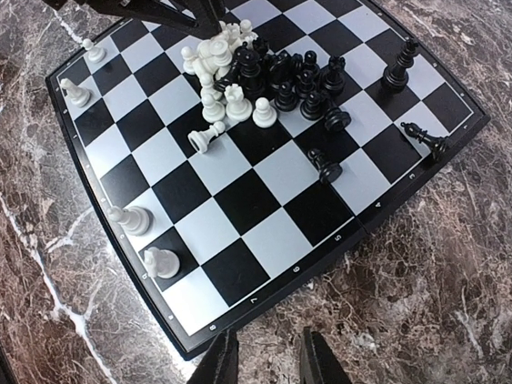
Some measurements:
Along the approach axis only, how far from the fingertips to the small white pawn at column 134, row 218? 9.7 cm
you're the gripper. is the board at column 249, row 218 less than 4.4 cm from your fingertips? no
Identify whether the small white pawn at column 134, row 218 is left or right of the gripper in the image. left
